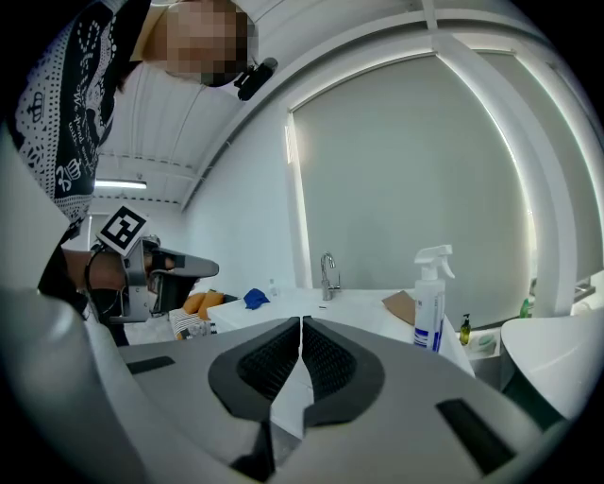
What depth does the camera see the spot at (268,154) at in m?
1.2 m
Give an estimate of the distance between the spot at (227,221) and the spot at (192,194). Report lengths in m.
2.3 m
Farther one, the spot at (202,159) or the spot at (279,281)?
The spot at (202,159)
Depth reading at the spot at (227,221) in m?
1.6 m
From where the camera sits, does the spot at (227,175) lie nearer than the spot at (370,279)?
No
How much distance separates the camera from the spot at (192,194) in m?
2.8 m
